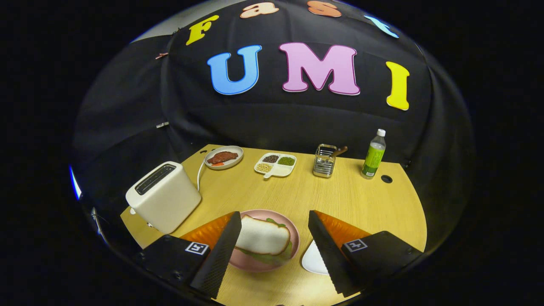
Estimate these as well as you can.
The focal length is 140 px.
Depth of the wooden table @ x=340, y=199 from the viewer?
Around 38.8 centimeters.
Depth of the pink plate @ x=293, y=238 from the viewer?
Around 27.4 centimeters.
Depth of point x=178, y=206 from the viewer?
Around 31.2 centimeters.
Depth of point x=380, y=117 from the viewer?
Around 49.1 centimeters.
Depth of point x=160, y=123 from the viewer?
Around 76.9 centimeters.
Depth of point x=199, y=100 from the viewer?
Around 72.4 centimeters.
